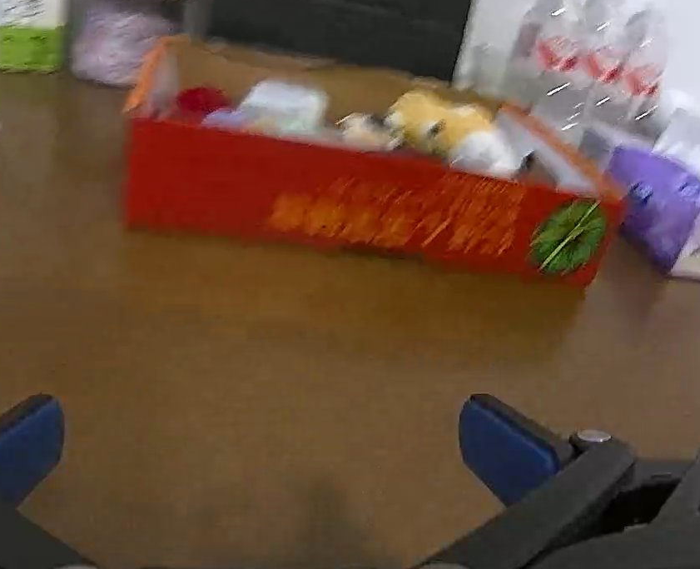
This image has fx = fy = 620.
which nearer the spot at (x=404, y=351) vs the spot at (x=316, y=27): The spot at (x=404, y=351)
measured depth of the spot at (x=268, y=396): 254 mm
farther object (the spot at (x=131, y=539) | the spot at (x=681, y=294)): The spot at (x=681, y=294)
distance camera to the spot at (x=123, y=416): 222 mm
depth of the spot at (x=15, y=242): 297 mm
spatial distance the spot at (x=681, y=294) to the spot at (x=131, y=539): 445 mm
